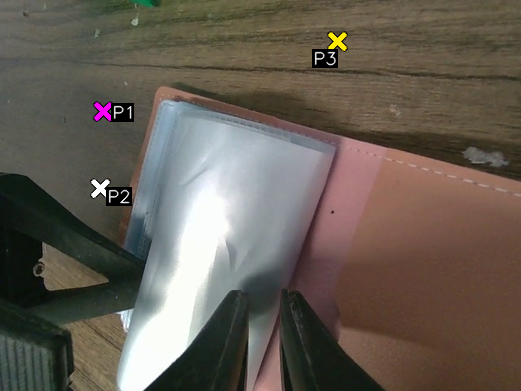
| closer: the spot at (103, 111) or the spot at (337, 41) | spot at (337, 41) |
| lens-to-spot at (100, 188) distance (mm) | 166 |
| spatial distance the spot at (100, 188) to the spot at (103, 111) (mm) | 40 |
